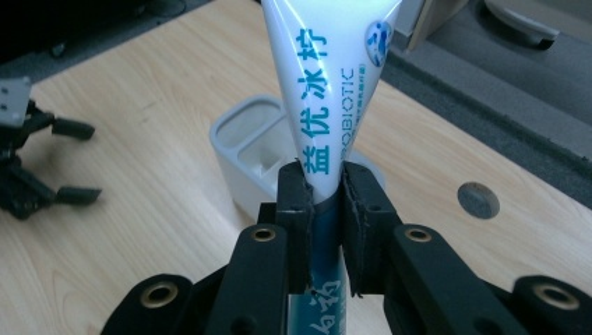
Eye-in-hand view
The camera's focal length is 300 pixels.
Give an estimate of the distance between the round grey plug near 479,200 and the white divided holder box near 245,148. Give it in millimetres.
292
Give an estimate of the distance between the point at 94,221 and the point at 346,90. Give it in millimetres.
352
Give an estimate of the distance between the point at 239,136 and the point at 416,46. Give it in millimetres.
1418
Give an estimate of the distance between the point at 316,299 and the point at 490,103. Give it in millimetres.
1449
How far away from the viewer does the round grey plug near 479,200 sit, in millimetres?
365
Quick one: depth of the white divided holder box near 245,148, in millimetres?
257
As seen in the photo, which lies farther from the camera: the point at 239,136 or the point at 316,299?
point at 239,136
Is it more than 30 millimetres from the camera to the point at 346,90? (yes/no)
Yes
